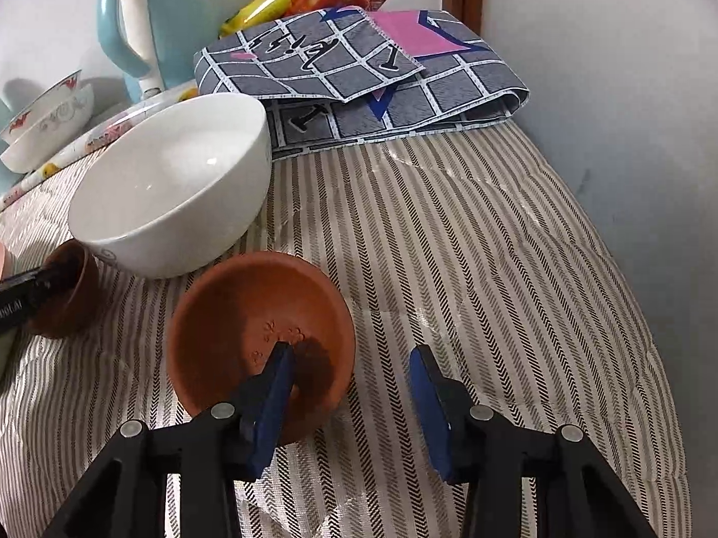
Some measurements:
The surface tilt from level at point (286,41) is 35°.
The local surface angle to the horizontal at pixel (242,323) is 32°.
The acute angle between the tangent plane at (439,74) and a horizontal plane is 29°.
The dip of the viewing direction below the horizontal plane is 57°.
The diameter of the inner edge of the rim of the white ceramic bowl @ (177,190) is 11.8 centimetres.
